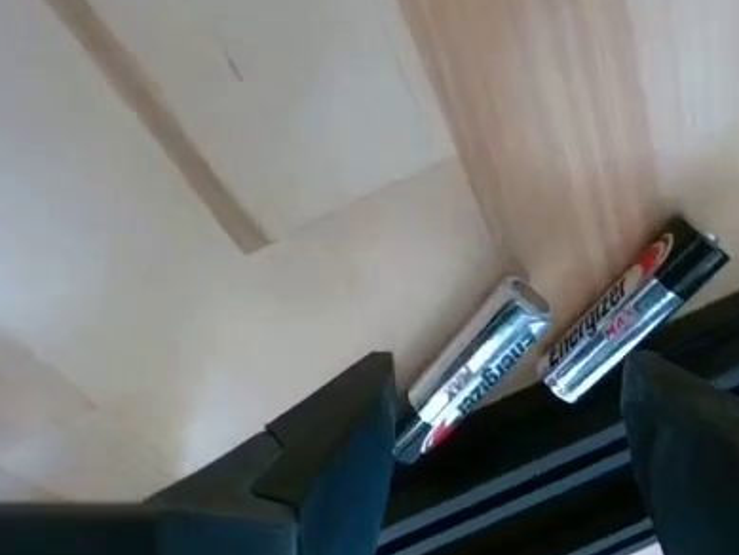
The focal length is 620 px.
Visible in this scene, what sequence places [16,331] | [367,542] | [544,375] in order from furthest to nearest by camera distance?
[544,375] → [16,331] → [367,542]

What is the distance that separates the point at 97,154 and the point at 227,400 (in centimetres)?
6.1

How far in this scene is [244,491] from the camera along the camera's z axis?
62 millimetres

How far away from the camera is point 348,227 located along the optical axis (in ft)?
0.38

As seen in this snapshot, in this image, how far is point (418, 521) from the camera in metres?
0.15

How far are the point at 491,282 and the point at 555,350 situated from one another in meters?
0.03

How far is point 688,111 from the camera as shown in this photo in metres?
0.11

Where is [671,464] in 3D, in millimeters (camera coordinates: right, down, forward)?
(43, 27, 83)

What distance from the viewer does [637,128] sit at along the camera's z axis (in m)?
0.11

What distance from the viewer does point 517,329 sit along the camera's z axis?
0.12m

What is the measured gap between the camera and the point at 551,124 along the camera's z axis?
107mm

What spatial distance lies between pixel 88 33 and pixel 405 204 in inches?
2.17

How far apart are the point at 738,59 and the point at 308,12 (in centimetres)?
7.7

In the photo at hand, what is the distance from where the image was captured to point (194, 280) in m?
0.12

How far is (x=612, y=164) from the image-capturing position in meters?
0.12

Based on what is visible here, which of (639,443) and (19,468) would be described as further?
(19,468)

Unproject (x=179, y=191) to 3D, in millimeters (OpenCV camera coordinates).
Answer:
(-31, -14, 106)

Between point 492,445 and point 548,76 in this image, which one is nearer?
point 548,76

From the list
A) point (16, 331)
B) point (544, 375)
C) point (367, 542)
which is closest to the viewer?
point (367, 542)

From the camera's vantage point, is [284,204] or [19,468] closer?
[284,204]

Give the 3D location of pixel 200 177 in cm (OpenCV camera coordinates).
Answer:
(-2.7, -1.6, 10.5)

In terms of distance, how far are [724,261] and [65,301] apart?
0.416 ft

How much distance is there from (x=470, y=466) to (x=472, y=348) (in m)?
0.04
